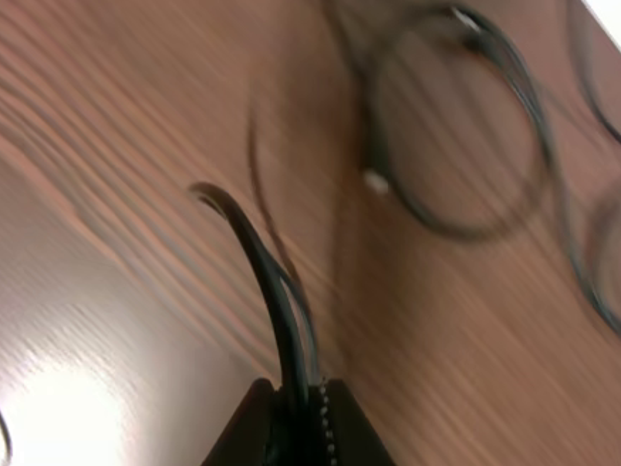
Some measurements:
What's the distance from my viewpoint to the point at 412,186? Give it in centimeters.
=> Around 31.1 centimeters.
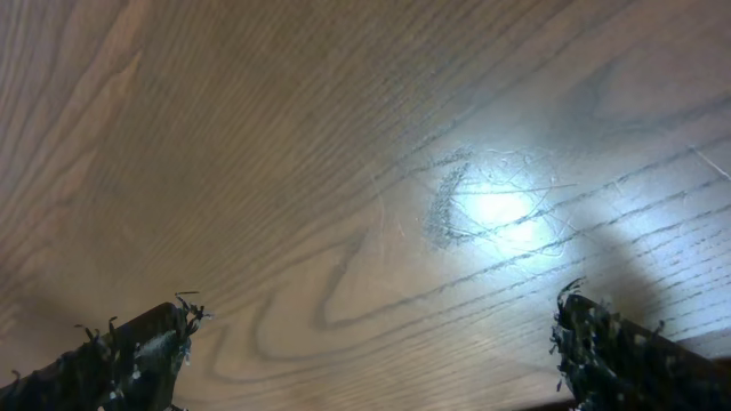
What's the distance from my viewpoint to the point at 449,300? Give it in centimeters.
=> Around 25.4 centimeters.
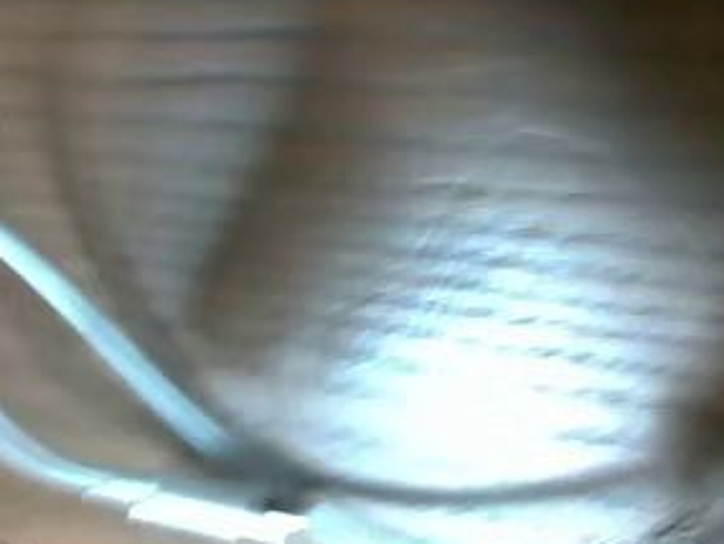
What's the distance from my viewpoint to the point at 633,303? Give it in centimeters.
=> Around 9.5 centimeters.
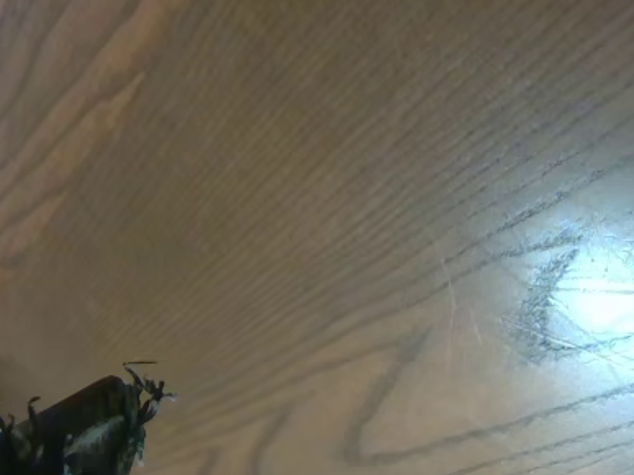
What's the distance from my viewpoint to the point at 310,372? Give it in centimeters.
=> Around 29.9 centimeters.
